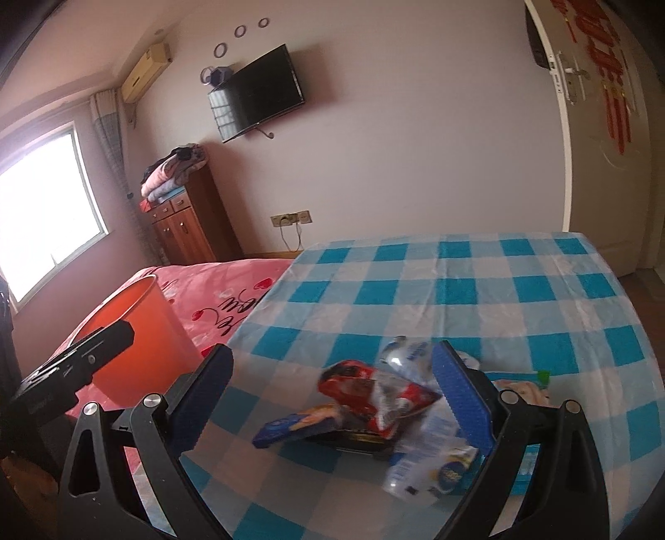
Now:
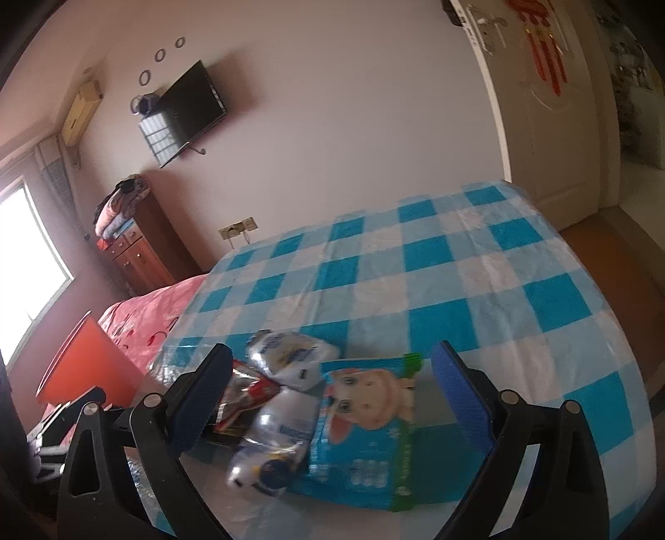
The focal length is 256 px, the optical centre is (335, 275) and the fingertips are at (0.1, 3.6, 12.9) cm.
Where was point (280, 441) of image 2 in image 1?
[456, 444]
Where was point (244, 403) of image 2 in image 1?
[406, 410]
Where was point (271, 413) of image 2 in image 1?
[443, 419]
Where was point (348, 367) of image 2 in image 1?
[504, 378]
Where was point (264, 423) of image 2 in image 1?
[434, 428]
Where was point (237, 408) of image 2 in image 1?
[399, 415]
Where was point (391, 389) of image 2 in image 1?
[537, 397]
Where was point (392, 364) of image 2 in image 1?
[529, 378]
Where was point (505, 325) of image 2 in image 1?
[594, 357]
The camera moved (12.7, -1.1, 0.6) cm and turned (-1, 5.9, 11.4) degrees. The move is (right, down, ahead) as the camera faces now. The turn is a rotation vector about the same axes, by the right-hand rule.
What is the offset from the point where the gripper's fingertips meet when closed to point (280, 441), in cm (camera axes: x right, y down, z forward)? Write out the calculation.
In image 1: (456, 444)
Lens distortion: too large to triangulate
Estimated depth ≈ 13.8 cm
Right of the camera ≈ -3.5 cm
Down from the camera ≈ 10.8 cm
Offset = (right, down, depth) − fingertips = (-3.5, 10.8, 13.8) − (0.1, 3.6, 12.9) = (-3.6, 7.2, 0.9) cm
Would the fingertips close on that exact spot? no
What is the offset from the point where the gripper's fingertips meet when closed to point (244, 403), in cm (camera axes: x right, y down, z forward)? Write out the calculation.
In image 1: (406, 410)
Lens distortion: too large to triangulate
Estimated depth ≈ 17.3 cm
Right of the camera ≈ -7.1 cm
Down from the camera ≈ 10.1 cm
Offset = (right, down, depth) − fingertips = (-7.1, 10.1, 17.3) − (0.1, 3.6, 12.9) = (-7.2, 6.5, 4.4) cm
Would the fingertips close on that exact spot? no
